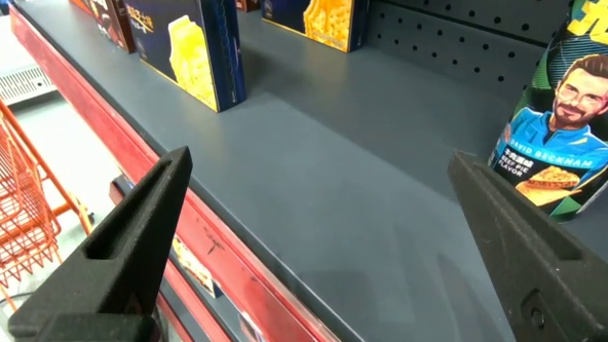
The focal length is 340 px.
(1) Distance, the surface at (578, 252) to the grey shelf board at (342, 180)?
1) 196 mm
2) 104 mm
3) 368 mm
Solution: 1)
(2) Who's closer to the camera, the surface at (92, 35) or the grey shelf board at (342, 180)?
1) the surface at (92, 35)
2) the grey shelf board at (342, 180)
Solution: 2)
(3) How far is the surface at (531, 313) located from the surface at (345, 248)?
1) 151 mm
2) 320 mm
3) 71 mm
4) 680 mm
Solution: 1)
